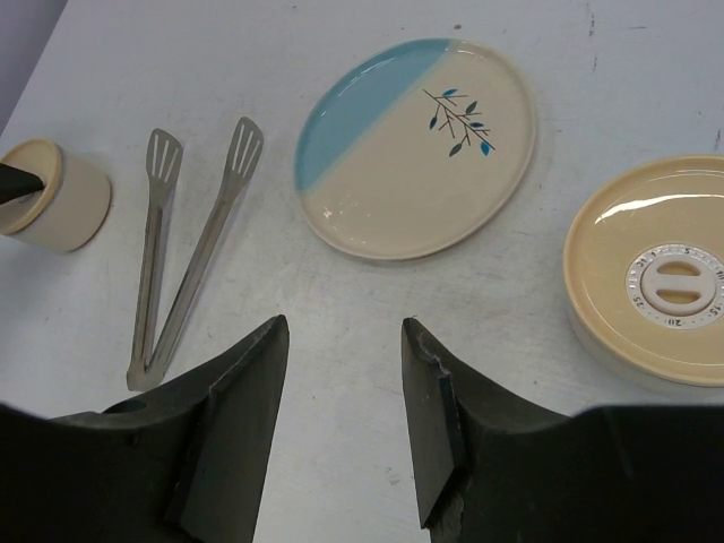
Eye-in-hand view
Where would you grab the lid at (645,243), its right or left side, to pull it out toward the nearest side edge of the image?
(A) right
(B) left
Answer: A
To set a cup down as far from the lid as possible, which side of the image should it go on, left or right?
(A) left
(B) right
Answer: A
